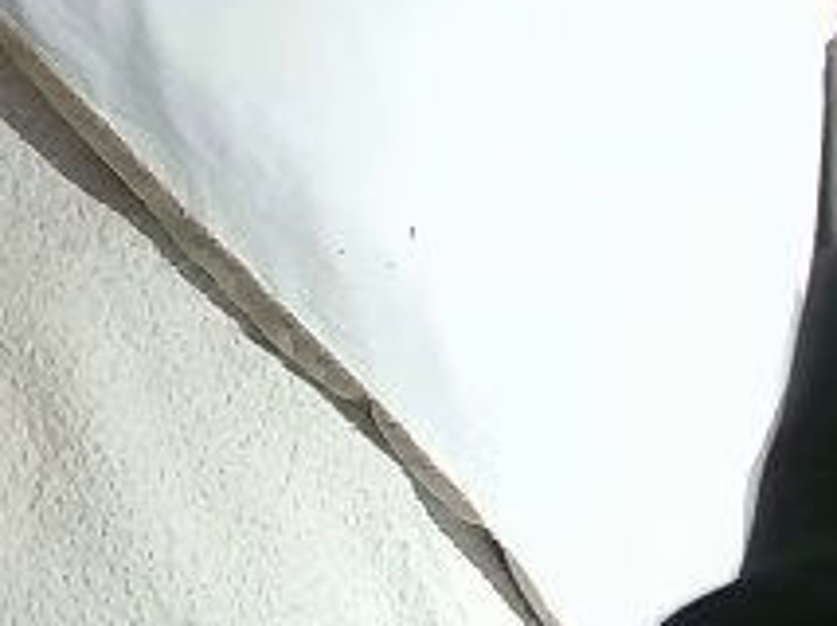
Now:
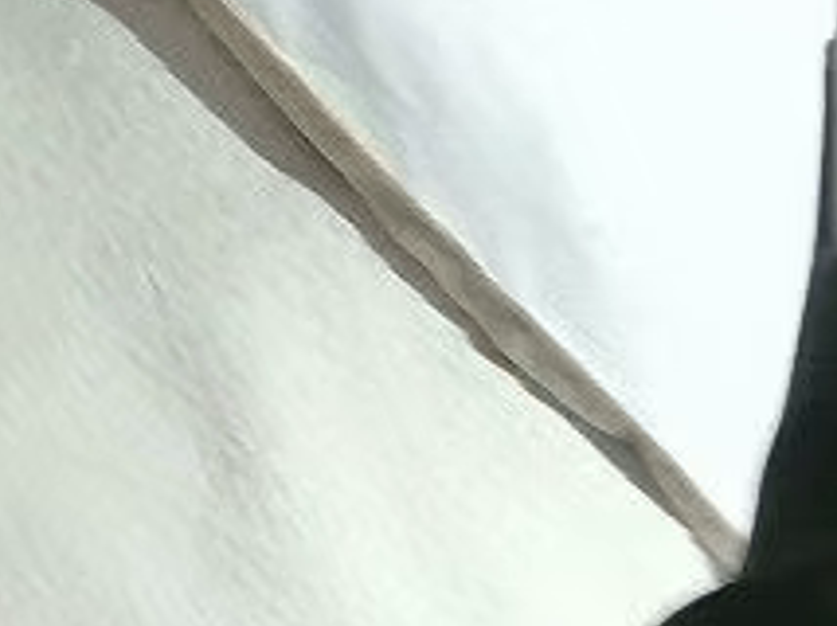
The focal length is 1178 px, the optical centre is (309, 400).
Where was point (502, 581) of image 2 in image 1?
[268, 520]
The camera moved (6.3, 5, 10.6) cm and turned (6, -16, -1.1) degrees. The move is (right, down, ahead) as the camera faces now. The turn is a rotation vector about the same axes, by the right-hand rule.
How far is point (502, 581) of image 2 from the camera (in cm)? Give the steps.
Same point in image 1: (268, 520)
Lens distortion: small
Without the rotation = (268, 520) rotated by (-6, 16, 1.1) degrees = (602, 655)
Disparity in x = 602 − 502 = 100 px
Pixels from centre = 602 − 309 = 293 px
Depth = (focal length × move right − pixels from centre × move ahead) ÷ disparity = (1178 × 6.3 − 293 × 10.6) ÷ 100 = (7421.4 − 3105.8) ÷ 100 = 4315.6 ÷ 100 = 43.2 cm
